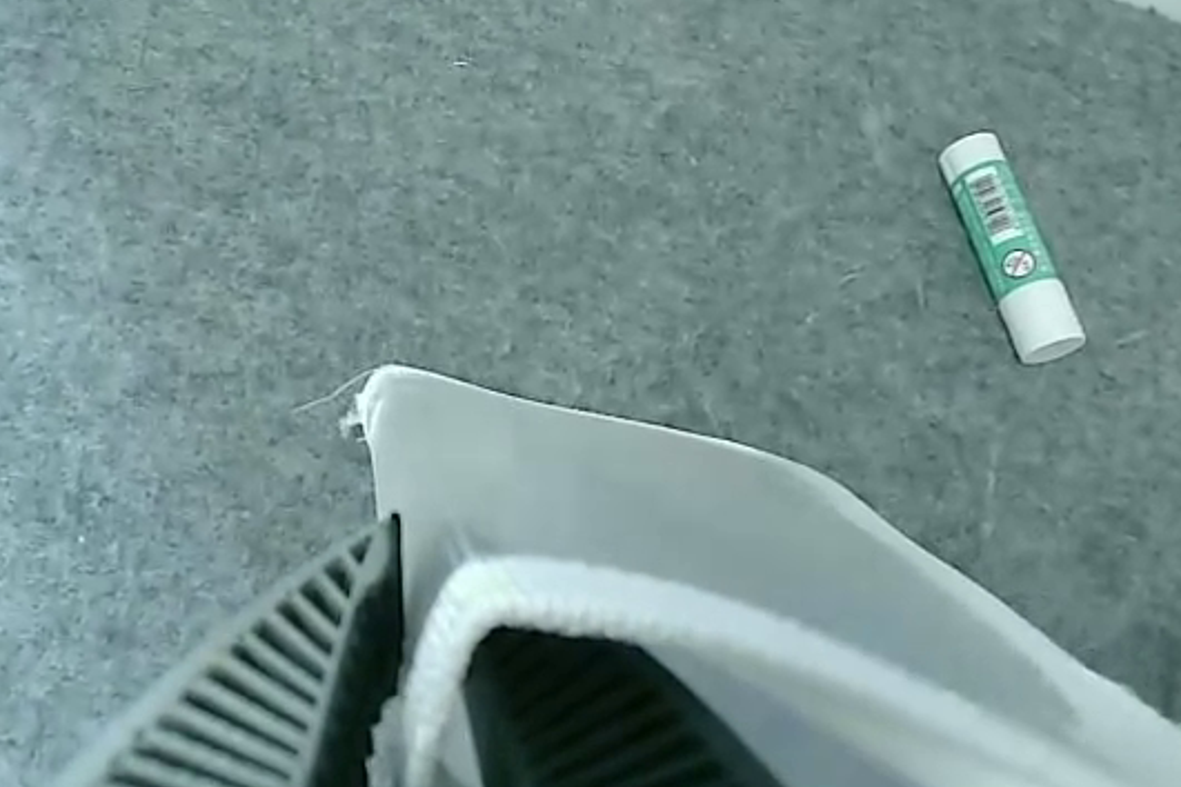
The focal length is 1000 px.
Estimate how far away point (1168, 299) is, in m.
0.401
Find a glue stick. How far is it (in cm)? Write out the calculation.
Location: (1028, 290)
Edge pixels: (961, 138), (1056, 356)
Size in the image = sqrt((1056 - 961)**2 + (356 - 138)**2) = 238 px
True size ~ 9.7 cm
Distance from the camera = focal length * true size / size in the image = 1000 * 9.7 / 238 = 40.8 cm
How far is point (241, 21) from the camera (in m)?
0.387
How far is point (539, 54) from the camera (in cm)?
40.2
